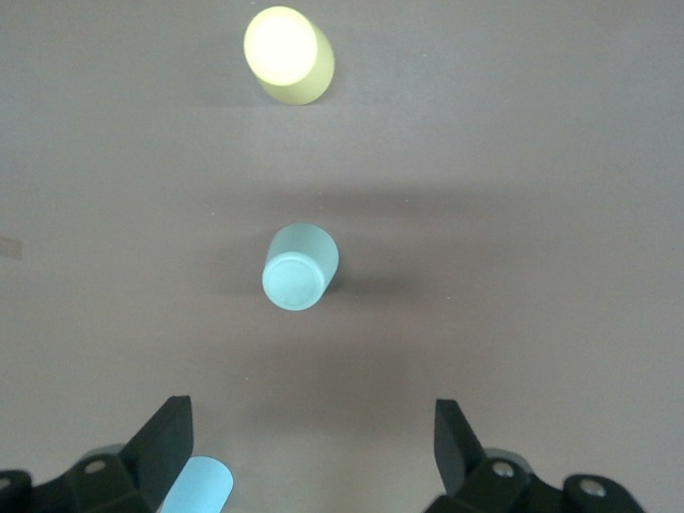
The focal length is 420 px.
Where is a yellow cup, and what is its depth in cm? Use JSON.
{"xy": [289, 53], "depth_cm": 31.8}
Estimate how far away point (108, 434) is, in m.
0.523
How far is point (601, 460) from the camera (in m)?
0.512
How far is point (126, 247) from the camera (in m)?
0.452
